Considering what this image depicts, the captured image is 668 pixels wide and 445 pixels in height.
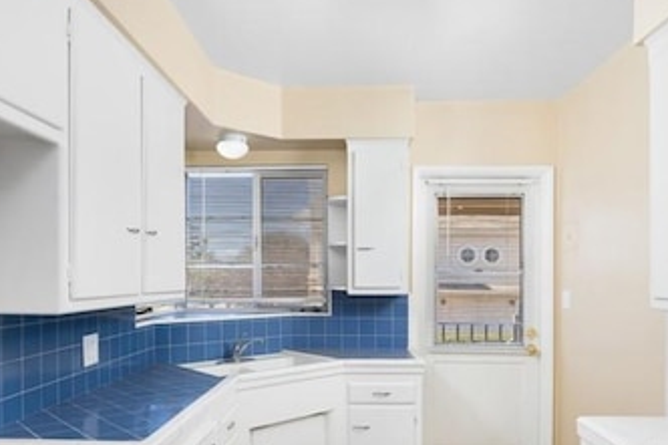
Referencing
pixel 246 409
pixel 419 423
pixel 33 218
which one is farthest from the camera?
pixel 419 423

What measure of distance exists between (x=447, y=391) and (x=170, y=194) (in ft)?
7.26

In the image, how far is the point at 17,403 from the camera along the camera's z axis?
1.62 metres

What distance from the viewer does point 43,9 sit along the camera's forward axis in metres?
1.45

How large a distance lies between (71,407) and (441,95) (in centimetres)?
272

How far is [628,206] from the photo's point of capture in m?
2.72

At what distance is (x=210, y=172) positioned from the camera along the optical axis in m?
3.61

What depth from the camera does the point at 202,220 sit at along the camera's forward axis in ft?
11.7

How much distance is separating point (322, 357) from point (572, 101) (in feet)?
6.97

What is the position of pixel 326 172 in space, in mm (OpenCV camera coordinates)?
(-52, -299, 3643)

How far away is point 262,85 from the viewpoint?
10.7 feet

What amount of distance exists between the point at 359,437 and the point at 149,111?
6.39 ft

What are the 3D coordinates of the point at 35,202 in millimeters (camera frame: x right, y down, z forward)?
(-798, -45, 1462)

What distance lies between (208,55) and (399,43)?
0.94 meters

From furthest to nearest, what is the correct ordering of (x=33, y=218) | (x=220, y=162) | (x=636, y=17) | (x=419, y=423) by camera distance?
(x=220, y=162)
(x=419, y=423)
(x=636, y=17)
(x=33, y=218)

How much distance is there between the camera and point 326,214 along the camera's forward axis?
3.57 meters

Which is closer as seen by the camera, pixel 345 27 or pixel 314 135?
pixel 345 27

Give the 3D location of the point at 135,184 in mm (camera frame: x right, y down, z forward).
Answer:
(-699, -121, 1945)

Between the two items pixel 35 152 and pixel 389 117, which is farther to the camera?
pixel 389 117

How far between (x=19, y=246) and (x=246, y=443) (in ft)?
4.85

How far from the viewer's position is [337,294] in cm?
350

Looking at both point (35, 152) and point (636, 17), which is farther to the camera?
point (636, 17)

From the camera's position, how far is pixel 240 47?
2785mm
